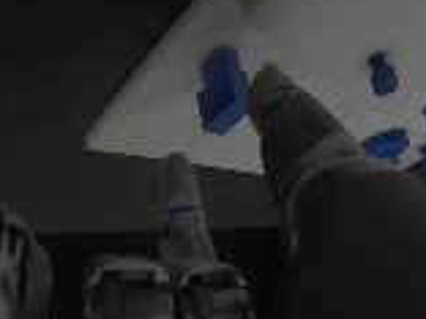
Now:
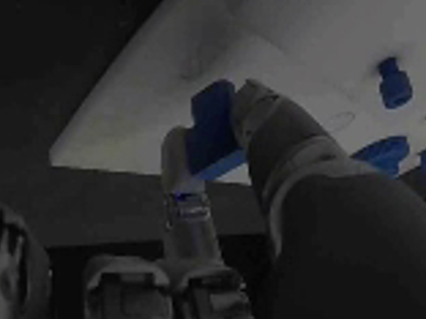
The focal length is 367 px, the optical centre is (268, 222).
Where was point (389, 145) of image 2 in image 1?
[389, 137]
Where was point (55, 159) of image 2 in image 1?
[91, 143]
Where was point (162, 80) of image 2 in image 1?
[187, 72]
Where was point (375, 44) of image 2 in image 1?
[366, 42]
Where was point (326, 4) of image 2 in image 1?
[321, 8]
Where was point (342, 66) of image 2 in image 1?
[338, 60]
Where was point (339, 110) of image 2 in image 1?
[340, 102]
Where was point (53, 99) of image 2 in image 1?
[93, 88]
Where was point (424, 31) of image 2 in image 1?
[408, 29]
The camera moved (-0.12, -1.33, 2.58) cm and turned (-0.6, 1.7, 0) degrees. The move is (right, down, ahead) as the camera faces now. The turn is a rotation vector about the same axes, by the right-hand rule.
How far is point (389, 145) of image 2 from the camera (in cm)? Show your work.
In image 1: (389, 137)
Lens distortion: too large to triangulate
Depth: about 29.1 cm
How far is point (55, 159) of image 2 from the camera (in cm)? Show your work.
In image 1: (91, 143)
Lens distortion: too large to triangulate
Depth: about 15.9 cm
